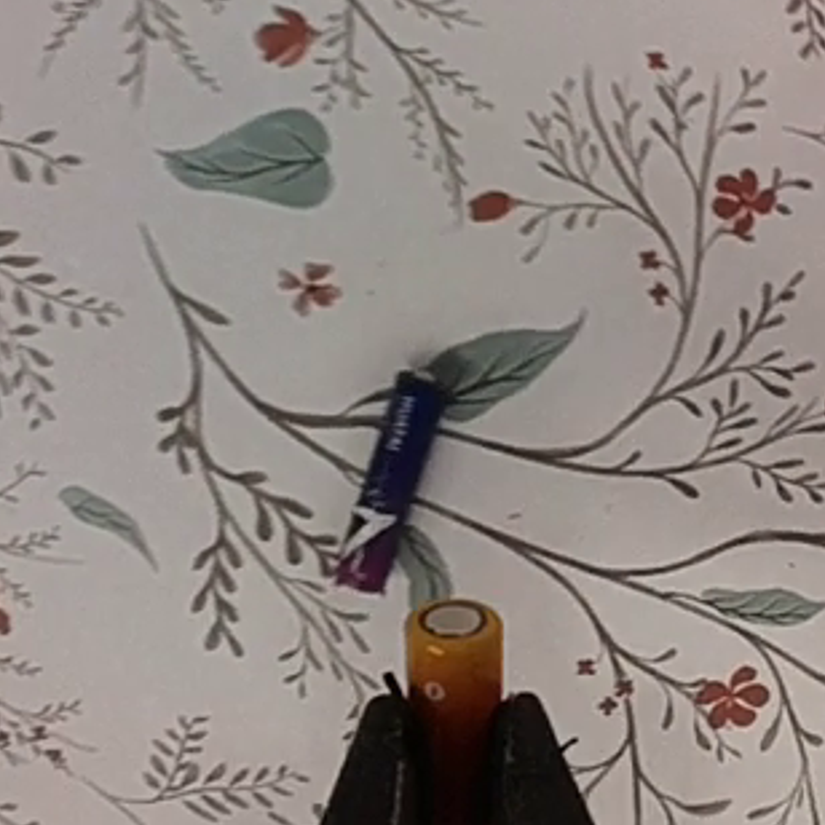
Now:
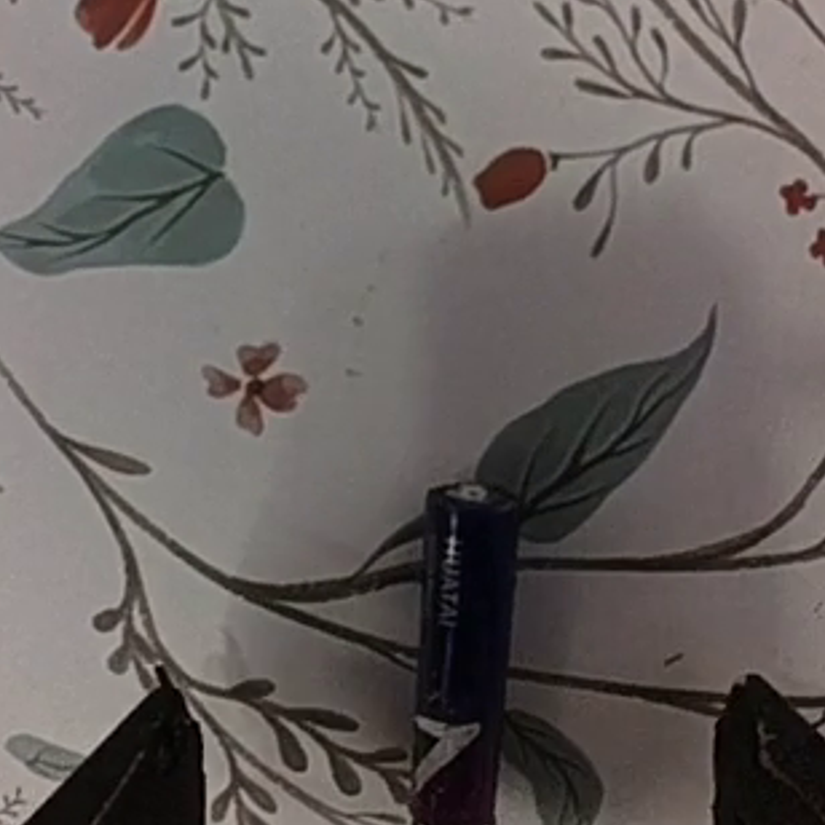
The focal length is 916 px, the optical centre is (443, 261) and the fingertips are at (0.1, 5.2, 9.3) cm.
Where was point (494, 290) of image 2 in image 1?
[463, 267]
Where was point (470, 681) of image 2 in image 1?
[399, 488]
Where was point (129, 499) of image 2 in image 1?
[210, 339]
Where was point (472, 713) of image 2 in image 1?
[393, 508]
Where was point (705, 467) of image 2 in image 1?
[558, 401]
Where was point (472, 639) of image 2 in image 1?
[404, 463]
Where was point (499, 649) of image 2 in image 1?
[414, 479]
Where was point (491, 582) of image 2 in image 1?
[423, 433]
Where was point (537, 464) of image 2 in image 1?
[462, 373]
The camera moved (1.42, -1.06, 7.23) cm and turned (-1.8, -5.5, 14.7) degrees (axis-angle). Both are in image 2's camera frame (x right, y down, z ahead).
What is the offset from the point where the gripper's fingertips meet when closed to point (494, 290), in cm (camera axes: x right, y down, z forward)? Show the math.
Match in image 1: (463, 267)
Lens distortion: small
With the camera's turn undone = (463, 267) rotated by (1.8, 5.5, -14.7) degrees = (548, 222)
Shift in y = 222 - 290 = -68 px
Pixels from centre = 222 - 261 = -39 px
Depth = (focal length · move down - pixels from centre · move ahead) / shift = (916 · (-1.06) - (-39) · 7.23) / (-68) = (-970.96 - (-281.97)) / (-68) = -688.99 / (-68) = 10.1 cm
Right of the camera = (x - centre x) · depth / focal length = (494 - 443) · 10.1 / 916 = 0.6 cm
Down from the camera = (y - centre y) · depth / focal length = (290 - 261) · 10.1 / 916 = 0.3 cm
From the fingertips = (right, down, depth) - fingertips = (0.6, 0.3, 10.1) - (0.1, 5.2, 9.3) = (0.5, -4.9, 0.8) cm
If I closed now, would that point be between the fingertips? no
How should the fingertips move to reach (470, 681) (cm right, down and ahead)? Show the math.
Match in image 1: (399, 488)
Lens distortion: too large to triangulate
Estimated depth ≈ 9.2 cm
Right of the camera ≈ 0.3 cm
Down from the camera ≈ 4.6 cm
From the fingertips = (right, down, depth) - fingertips = (0.3, 4.6, 9.2) - (0.1, 5.2, 9.3) = (0.2, -0.6, -0.1) cm
If I closed now, would that point be between the fingertips? yes
